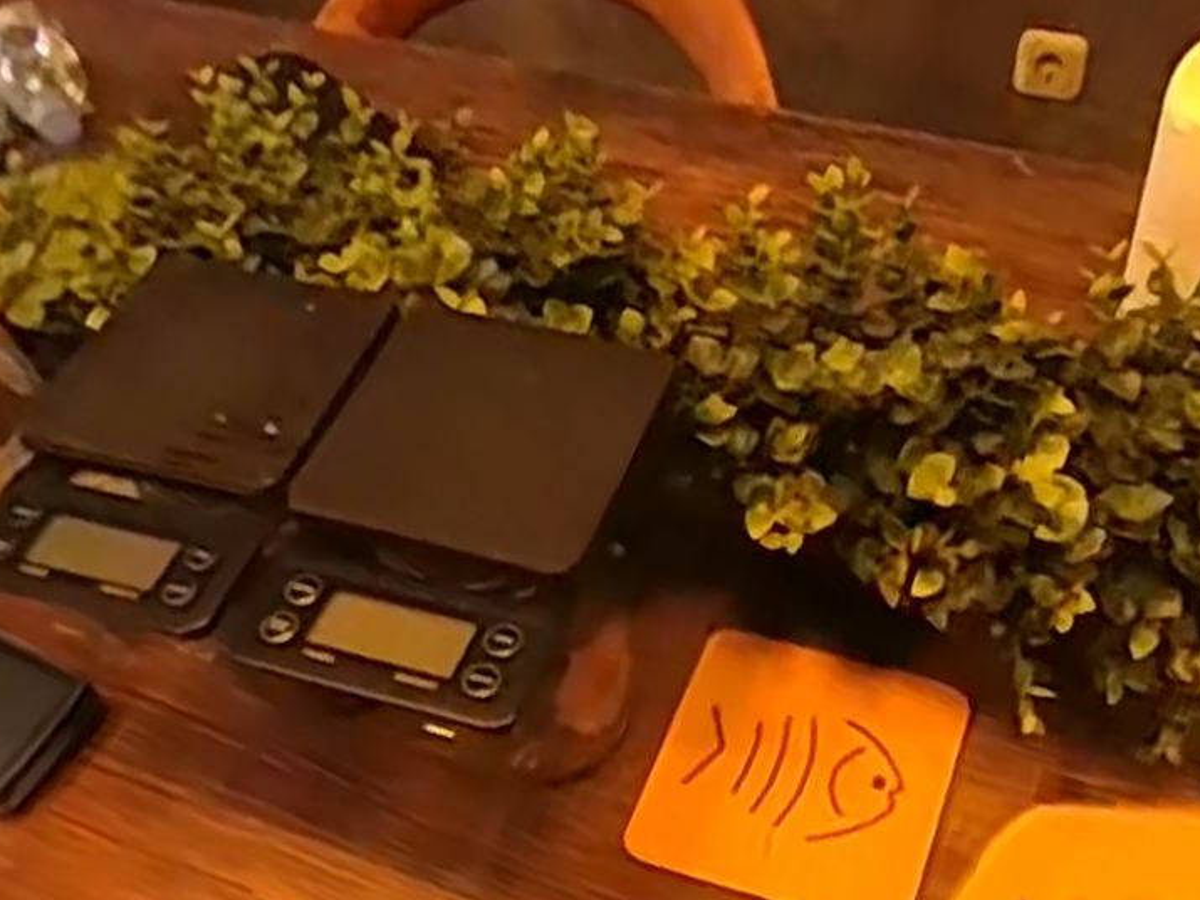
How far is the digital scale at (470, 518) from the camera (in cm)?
55.5
